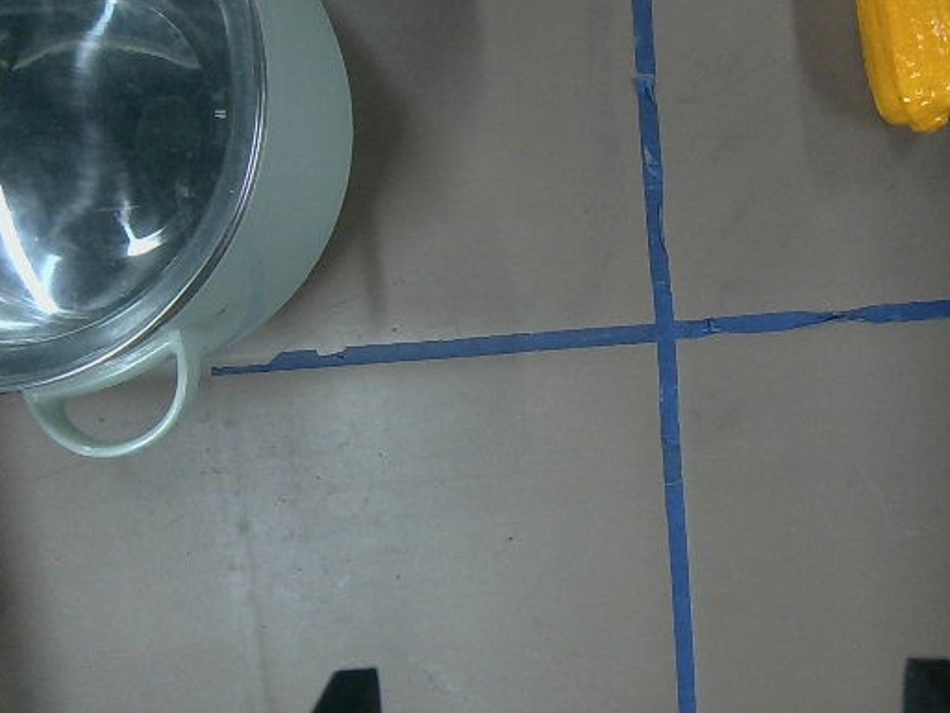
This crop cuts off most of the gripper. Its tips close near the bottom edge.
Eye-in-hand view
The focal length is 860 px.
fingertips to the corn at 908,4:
364 mm
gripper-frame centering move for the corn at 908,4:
145 mm to the right and 209 mm up
